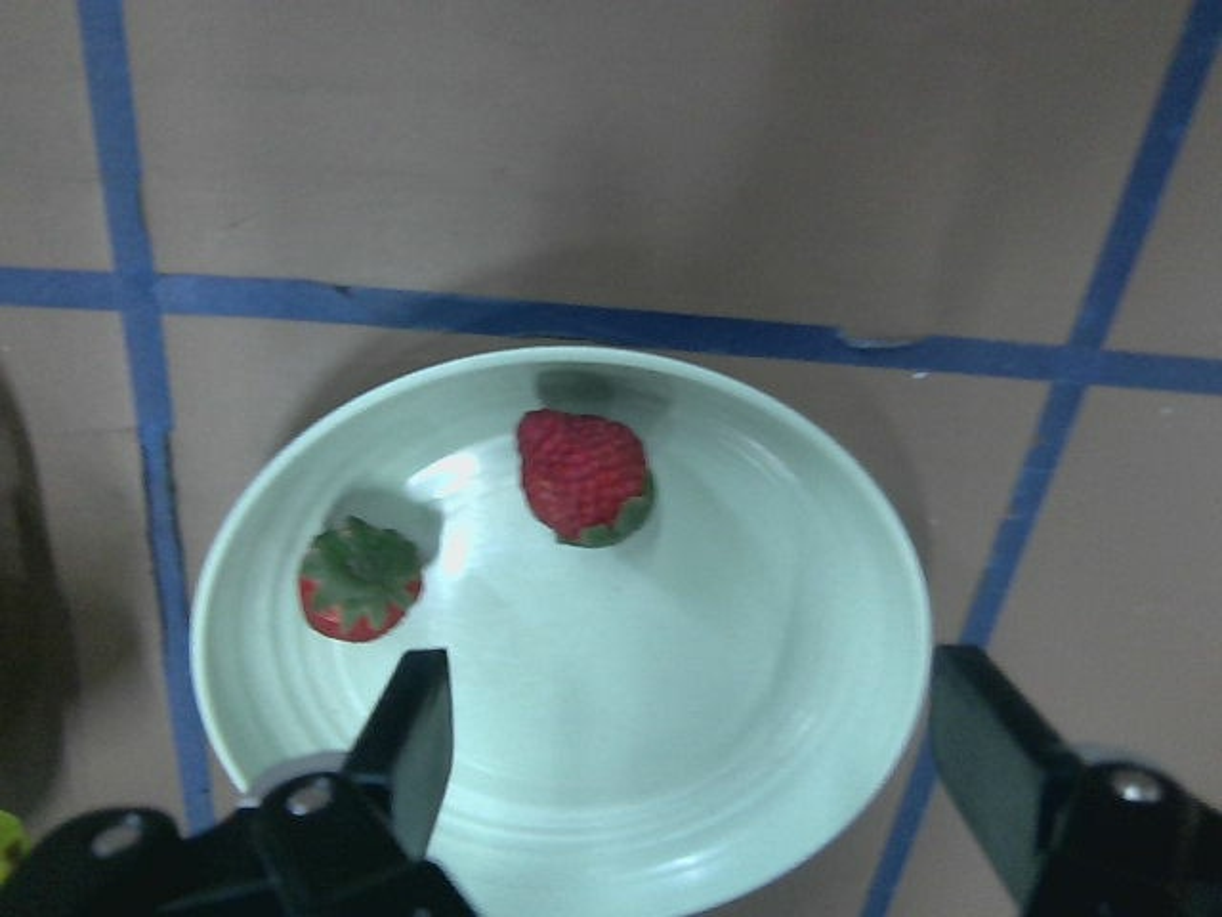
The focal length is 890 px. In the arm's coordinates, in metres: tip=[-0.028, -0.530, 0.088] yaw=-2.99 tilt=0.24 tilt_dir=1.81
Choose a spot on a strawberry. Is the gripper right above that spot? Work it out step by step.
Strawberry: at (587, 482)
Spot straight below the gripper: (669, 472)
Gap right in the image: about -0.020 m
Gap up in the image: about 0.010 m
Image right, in the arm's axes = (cos(yaw), sin(yaw)) = (cos(-2.99), sin(-2.99)) = (-0.989, -0.151)
Image up, in the arm's axes = (-sin(yaw), cos(yaw)) = (0.151, -0.989)
Move = gap right * image right + gap up * image up = -0.020 * (-0.989, -0.151) + 0.010 * (0.151, -0.989) = (0.021, -0.007) m
Goal = tip + move = (-0.028, -0.530) + (0.021, -0.007) = (-0.007, -0.537) m
Distance to move = sqrt(0.021^2 + (-0.007)^2) = 0.022 m
Lined up (within 0.02 m)? 0.022 >= 0.02, so no
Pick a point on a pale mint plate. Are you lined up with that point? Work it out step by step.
Pale mint plate: at (690, 698)
Spot straight below the gripper: (669, 472)
Gap right in the image: about 0.006 m
Gap up in the image: about -0.078 m
Image right, in the arm's axes = (cos(yaw), sin(yaw)) = (cos(-2.99), sin(-2.99)) = (-0.989, -0.151)
Image up, in the arm's axes = (-sin(yaw), cos(yaw)) = (0.151, -0.989)
Move = gap right * image right + gap up * image up = 0.006 * (-0.989, -0.151) + (-0.078) * (0.151, -0.989) = (-0.018, 0.076) m
Goal = tip + move = (-0.028, -0.530) + (-0.018, 0.076) = (-0.046, -0.454) m
Distance to move = sqrt((-0.018)^2 + 0.076^2) = 0.078 m
Lined up (within 0.02 m)? 0.078 >= 0.02, so no
